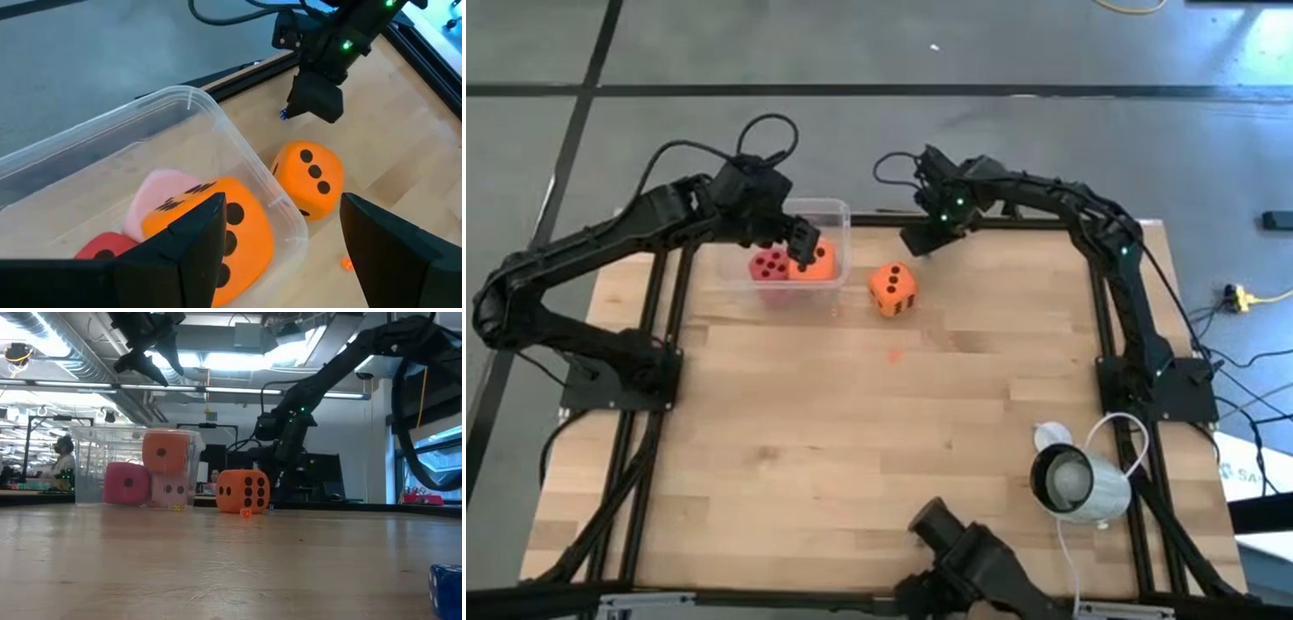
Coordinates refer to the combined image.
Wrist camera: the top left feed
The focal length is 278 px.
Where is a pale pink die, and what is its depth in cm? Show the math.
Position in the image: (160, 193)
Endpoints: (124, 229), (180, 172)
Size in the image = sqrt((180 - 124)^2 + (229 - 172)^2) = 80 px
Physical size: about 7.5 cm
Depth = focal length * physical size / size in the image = 278 * 7.5 / 80 = 26.1 cm
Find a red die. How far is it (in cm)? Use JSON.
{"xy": [105, 249], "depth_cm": 24.5}
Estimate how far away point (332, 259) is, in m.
0.383
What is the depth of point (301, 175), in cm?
32.9
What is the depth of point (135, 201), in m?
0.265
